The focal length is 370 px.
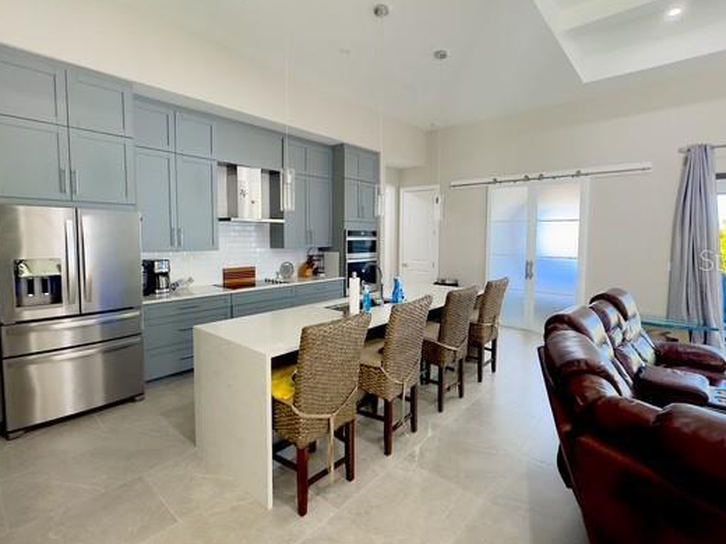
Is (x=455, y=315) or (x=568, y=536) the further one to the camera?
(x=455, y=315)

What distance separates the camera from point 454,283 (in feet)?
19.6

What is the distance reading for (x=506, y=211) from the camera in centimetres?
547

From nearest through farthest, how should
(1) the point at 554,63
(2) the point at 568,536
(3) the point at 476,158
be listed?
(2) the point at 568,536 < (1) the point at 554,63 < (3) the point at 476,158

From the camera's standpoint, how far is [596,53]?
4038mm

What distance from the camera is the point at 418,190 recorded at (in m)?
6.45

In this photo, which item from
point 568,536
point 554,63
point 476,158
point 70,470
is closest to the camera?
point 568,536

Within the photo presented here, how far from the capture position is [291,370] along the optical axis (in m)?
2.27

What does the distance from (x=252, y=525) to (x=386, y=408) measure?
94 centimetres

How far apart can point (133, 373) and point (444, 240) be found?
4.65m

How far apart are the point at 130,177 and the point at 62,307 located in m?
1.13

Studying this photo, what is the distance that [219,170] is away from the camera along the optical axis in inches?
170

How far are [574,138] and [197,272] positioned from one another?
4982mm

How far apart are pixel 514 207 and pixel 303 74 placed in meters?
3.40

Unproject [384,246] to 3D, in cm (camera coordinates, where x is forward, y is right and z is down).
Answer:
(621, 39, -45)

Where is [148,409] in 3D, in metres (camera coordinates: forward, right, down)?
(3.19, -1.73, 1.12)

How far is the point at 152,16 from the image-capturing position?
10.4 ft

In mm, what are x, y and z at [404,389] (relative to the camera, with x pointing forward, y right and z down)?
(2474, 283, 774)

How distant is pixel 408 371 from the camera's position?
2.51 metres

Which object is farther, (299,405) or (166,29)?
(166,29)

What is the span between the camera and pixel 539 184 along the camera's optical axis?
199 inches

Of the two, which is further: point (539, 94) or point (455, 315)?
point (539, 94)

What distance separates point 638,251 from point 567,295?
39.4 inches
